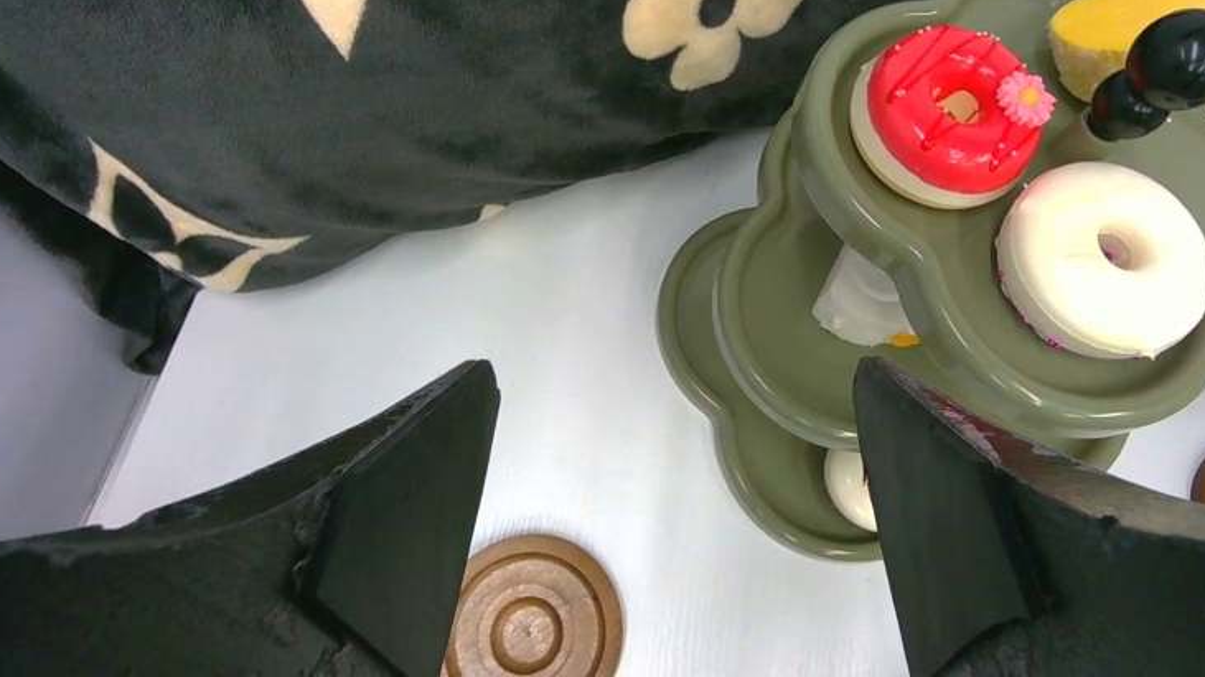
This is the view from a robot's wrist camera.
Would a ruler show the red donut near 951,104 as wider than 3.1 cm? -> yes
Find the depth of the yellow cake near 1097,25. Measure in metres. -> Its depth is about 0.268 m.
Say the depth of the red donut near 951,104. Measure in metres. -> Around 0.257 m.
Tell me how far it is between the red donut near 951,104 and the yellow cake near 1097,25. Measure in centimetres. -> Just about 6.8 cm.
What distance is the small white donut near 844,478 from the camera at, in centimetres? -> 43.0 cm or so.
